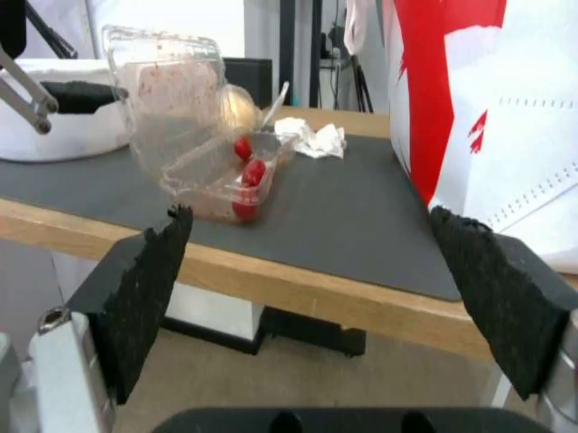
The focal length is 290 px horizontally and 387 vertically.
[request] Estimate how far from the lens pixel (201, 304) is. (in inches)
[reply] Approximately 48.2 inches.
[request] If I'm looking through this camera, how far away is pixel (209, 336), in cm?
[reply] Approximately 123.1 centimetres.
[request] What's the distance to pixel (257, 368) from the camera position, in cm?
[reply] Approximately 112.4 centimetres.
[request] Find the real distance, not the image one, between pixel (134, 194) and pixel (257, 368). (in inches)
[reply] Approximately 36.5 inches.
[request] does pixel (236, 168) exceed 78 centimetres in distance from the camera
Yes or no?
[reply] No.
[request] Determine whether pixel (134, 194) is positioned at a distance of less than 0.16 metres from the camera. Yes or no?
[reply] No.
